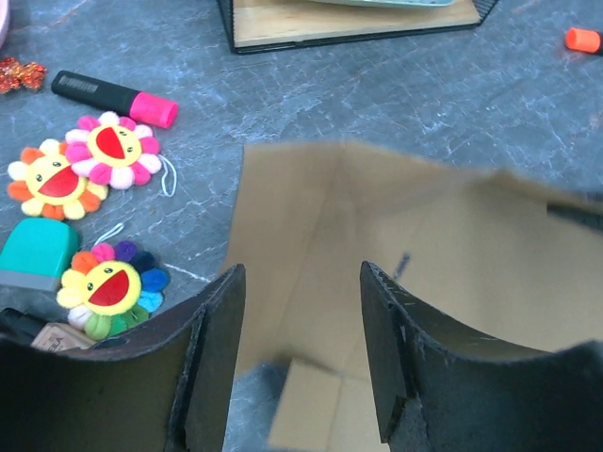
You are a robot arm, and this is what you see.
3D distance between the point at (x=105, y=264) and the point at (x=534, y=340) - 354 millimetres
the point at (x=152, y=357) depth - 62 millimetres
lens-to-pink highlighter distance - 315 millimetres
